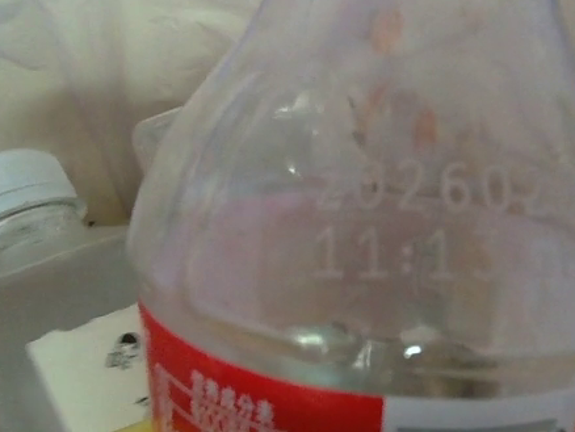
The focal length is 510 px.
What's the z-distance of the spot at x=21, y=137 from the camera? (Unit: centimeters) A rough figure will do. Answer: approx. 19cm
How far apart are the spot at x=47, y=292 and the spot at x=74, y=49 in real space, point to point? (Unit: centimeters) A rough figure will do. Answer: approx. 7cm
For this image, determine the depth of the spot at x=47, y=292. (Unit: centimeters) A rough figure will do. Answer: approx. 14cm
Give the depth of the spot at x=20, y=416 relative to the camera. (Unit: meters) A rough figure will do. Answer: approx. 0.13m
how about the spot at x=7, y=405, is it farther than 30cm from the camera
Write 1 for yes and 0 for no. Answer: 0
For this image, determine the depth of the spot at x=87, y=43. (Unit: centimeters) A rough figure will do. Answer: approx. 16cm
